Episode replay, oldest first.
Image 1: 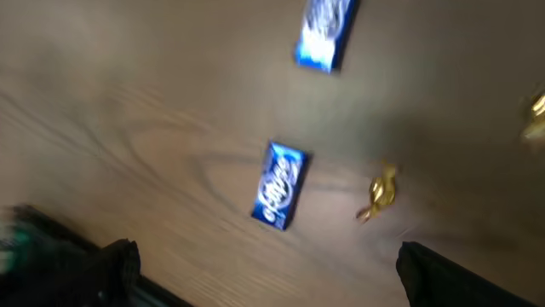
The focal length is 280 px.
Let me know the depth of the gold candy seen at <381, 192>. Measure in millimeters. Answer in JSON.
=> {"value_mm": 234}
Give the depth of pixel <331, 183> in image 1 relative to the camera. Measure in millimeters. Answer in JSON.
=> {"value_mm": 258}
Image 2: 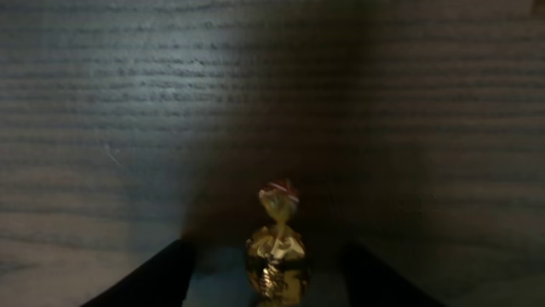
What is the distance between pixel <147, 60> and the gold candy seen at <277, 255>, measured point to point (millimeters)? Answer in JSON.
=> {"value_mm": 68}
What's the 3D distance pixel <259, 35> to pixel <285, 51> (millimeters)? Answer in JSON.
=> {"value_mm": 9}
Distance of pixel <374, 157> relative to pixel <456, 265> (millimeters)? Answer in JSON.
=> {"value_mm": 52}
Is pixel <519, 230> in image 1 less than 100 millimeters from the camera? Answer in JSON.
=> {"value": false}
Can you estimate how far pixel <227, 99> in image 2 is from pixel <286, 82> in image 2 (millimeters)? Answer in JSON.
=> {"value_mm": 18}
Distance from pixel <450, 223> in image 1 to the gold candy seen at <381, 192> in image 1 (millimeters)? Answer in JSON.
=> {"value_mm": 60}
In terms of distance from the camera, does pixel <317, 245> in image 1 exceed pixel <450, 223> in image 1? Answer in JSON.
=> {"value": true}
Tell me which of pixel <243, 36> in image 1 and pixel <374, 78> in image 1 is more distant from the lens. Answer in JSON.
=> {"value": "pixel <243, 36> in image 1"}
